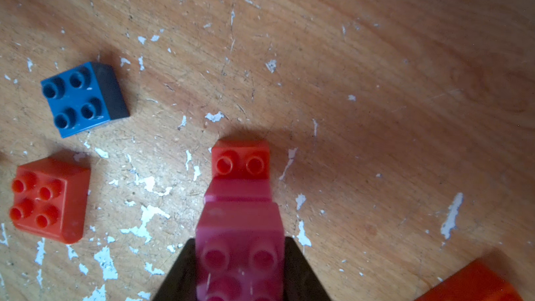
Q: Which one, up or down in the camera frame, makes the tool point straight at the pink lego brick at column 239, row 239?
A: Up
